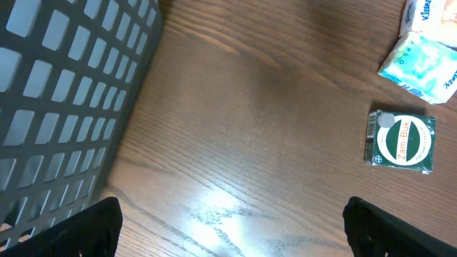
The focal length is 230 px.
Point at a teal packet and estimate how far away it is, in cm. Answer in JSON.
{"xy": [419, 66], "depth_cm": 25.5}
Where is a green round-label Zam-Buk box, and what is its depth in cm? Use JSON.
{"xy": [400, 132], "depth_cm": 25.7}
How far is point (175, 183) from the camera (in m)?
0.311
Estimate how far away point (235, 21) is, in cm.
31.3
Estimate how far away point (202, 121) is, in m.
0.311
